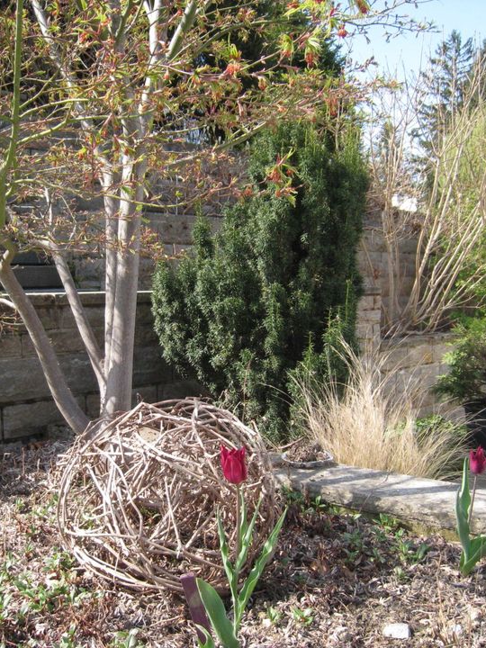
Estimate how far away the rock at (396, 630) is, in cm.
229.7
